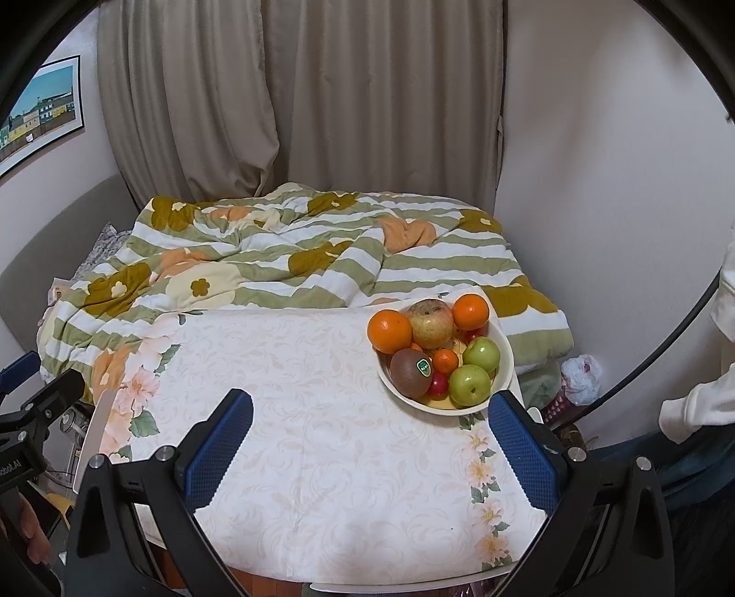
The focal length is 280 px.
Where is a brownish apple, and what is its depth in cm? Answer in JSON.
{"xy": [430, 323], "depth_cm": 36.8}
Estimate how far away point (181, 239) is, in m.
0.93
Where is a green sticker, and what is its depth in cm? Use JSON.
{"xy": [424, 368], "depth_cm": 32.3}
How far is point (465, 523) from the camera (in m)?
0.24
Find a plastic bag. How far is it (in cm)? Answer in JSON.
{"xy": [580, 374], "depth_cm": 64.4}
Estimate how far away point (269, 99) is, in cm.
94.2
